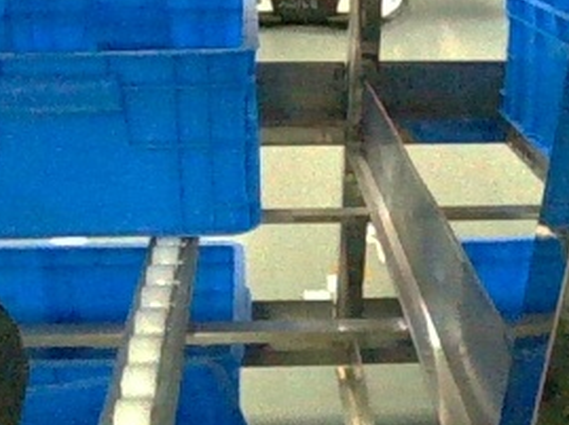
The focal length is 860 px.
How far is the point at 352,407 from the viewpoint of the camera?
1.209 metres

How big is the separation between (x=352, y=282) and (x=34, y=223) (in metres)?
0.647

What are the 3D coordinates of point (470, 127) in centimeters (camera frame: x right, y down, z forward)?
(24.9, -11.4, 114.0)

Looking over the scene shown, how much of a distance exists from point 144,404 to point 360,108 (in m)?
0.624

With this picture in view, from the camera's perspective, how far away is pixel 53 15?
1.051 m

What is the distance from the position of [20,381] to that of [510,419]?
0.364m

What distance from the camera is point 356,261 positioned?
1271 millimetres

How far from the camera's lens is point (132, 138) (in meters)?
0.699

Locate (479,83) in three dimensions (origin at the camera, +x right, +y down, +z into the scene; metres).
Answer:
(0.258, -0.172, 1.122)

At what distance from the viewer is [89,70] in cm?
67.5

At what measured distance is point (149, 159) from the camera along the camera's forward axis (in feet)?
2.321

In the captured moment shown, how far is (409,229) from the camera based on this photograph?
77.6 centimetres

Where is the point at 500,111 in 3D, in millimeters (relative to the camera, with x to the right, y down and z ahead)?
(284, -135, 1115)

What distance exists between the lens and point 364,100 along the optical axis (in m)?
1.050

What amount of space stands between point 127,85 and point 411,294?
29.4 cm

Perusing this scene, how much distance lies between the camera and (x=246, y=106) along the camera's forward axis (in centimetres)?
69.4

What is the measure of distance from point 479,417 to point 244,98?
0.310 m
